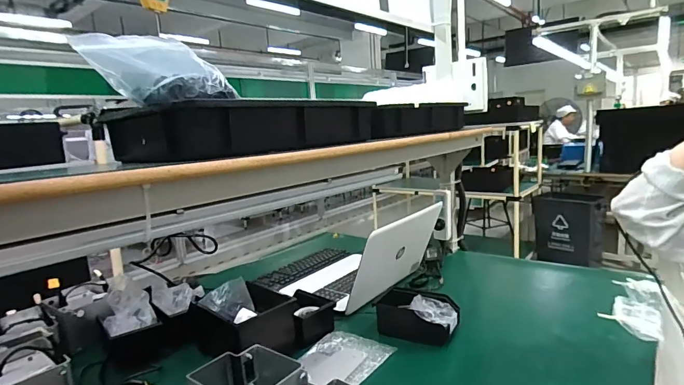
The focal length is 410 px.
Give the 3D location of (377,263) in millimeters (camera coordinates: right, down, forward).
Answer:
(88, 176, 1005)

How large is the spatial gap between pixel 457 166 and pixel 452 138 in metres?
0.327

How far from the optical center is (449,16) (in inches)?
51.93

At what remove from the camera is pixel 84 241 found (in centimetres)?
45.2

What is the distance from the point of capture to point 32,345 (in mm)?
756

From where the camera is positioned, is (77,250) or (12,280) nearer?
(77,250)

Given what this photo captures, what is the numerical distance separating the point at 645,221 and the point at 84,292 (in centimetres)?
120.9

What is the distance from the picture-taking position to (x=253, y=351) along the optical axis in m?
0.713

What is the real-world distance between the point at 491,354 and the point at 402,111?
0.568 metres

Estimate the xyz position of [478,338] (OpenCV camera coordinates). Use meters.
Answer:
(0.295, 0.316, 0.885)

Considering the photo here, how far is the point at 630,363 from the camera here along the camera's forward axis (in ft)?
2.409

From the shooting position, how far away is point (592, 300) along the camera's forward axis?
3.241 ft

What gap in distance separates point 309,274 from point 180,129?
820mm

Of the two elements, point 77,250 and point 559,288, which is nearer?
point 77,250

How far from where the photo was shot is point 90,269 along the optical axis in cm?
106.6

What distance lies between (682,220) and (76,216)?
1085 millimetres

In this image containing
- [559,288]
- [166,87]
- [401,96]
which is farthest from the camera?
[401,96]

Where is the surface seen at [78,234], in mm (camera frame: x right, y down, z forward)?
(-284, 45, 440)

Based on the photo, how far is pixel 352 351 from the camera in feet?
2.789

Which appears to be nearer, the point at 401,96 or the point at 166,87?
the point at 166,87

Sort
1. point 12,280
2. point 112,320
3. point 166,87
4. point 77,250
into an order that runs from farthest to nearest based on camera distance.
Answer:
1. point 112,320
2. point 12,280
3. point 166,87
4. point 77,250

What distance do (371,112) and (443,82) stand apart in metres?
0.583

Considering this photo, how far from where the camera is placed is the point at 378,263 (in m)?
1.008
